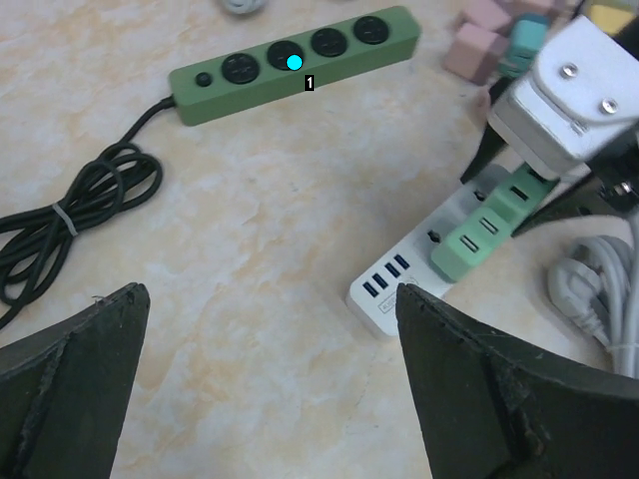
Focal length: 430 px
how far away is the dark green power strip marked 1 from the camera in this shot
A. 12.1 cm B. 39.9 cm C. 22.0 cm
B
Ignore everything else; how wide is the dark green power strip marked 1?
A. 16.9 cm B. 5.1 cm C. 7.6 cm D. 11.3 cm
B
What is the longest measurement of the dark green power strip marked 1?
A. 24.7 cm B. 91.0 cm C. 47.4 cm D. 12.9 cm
A
